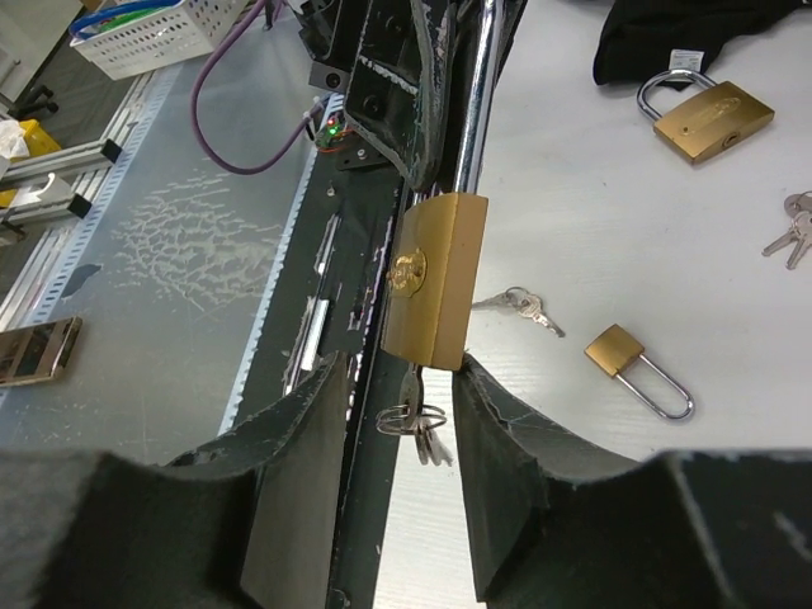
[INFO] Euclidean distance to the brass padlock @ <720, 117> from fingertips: 37.5 cm
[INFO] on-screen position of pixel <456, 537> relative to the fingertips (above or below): below
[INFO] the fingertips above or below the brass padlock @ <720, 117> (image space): below
